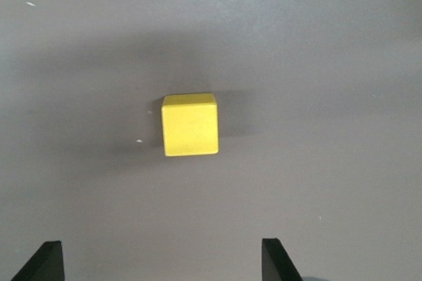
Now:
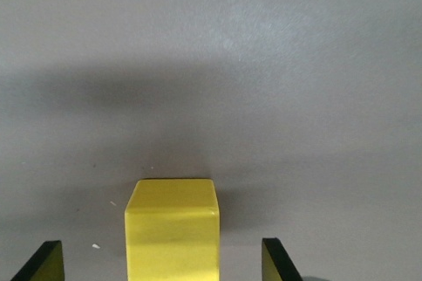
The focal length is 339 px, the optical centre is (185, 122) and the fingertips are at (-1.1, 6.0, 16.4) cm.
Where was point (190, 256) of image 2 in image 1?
[201, 131]
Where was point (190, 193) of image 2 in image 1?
[199, 98]
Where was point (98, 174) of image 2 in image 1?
[140, 94]
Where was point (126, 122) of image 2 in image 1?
[156, 59]
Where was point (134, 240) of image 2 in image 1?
[168, 123]
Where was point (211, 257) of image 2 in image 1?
[213, 132]
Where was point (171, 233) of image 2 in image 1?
[189, 118]
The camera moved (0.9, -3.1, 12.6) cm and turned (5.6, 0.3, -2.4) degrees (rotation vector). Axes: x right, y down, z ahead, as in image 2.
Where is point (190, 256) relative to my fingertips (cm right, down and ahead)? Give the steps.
In image 1: (201, 131)
Lens distortion: small
With the camera's turn undone = (201, 131) rotated by (-5.6, -0.3, 2.4) degrees = (198, 165)
Disparity in y = 165 - 256 = -91 px
Pixels from centre = 165 - 122 = 43 px
Depth = (focal length × move down - pixels from centre × move ahead) / disparity = (339 × (-3.1) - 43 × 12.6) / (-91) = (-1050.9 - 541.8) / (-91) = -1592.7 / (-91) = 17.5 cm
Right of the camera = (x - centre x) × depth / focal length = (190 - 185) × 17.5 / 339 = 0.3 cm
Down from the camera = (y - centre y) × depth / focal length = (256 - 122) × 17.5 / 339 = 6.9 cm
From the fingertips = (right, down, depth) - fingertips = (0.3, 6.9, 17.5) - (-1.1, 6.0, 16.4) = (1.4, 0.9, 1.1) cm
If I closed now, would that point be between the fingertips? maybe
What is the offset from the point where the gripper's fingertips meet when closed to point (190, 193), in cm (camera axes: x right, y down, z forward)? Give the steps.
In image 1: (199, 98)
Lens distortion: small
With the camera's turn undone = (199, 98) rotated by (-5.6, -0.3, 2.4) degrees = (197, 132)
Disparity in y = 132 - 193 = -61 px
Pixels from centre = 132 - 122 = 10 px
Depth = (focal length × move down - pixels from centre × move ahead) / disparity = (339 × (-3.1) - 10 × 12.6) / (-61) = (-1050.9 - 126) / (-61) = -1176.9 / (-61) = 19.3 cm
Right of the camera = (x - centre x) × depth / focal length = (190 - 185) × 19.3 / 339 = 0.3 cm
Down from the camera = (y - centre y) × depth / focal length = (193 - 122) × 19.3 / 339 = 4.0 cm
From the fingertips = (right, down, depth) - fingertips = (0.3, 4.0, 19.3) - (-1.1, 6.0, 16.4) = (1.4, -2.0, 2.9) cm
If I closed now, would that point be between the fingertips? no
